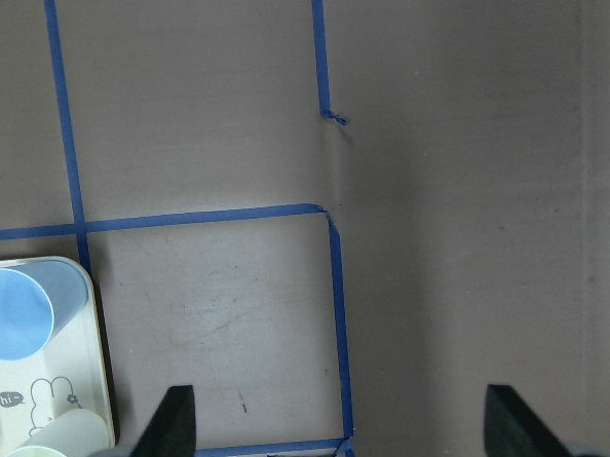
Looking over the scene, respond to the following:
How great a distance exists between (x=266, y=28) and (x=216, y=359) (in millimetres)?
318

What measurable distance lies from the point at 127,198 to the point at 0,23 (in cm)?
19.3

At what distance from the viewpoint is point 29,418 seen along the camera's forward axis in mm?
481

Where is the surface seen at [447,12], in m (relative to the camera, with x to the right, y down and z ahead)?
(0.128, -0.195, 0.427)

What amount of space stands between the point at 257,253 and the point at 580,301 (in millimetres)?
318

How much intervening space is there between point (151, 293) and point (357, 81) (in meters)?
0.280

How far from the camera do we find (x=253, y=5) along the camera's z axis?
42.6 cm

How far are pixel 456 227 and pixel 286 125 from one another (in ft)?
0.615

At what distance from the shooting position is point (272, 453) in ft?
1.587

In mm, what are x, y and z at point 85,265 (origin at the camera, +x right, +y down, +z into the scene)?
(-211, 36, 460)

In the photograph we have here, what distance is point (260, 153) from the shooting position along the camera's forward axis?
17.47 inches

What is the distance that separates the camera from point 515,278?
1.507ft

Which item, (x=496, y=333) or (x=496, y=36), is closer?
(x=496, y=36)

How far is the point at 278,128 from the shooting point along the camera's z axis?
1.446 ft

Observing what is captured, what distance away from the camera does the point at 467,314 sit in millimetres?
464

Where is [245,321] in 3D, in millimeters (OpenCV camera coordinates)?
(-58, 91, 466)

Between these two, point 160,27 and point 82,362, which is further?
point 82,362

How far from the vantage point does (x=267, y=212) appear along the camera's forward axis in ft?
1.481

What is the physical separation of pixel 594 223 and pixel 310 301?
281 mm

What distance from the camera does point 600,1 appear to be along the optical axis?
426 millimetres

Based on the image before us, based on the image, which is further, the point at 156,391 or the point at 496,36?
the point at 156,391
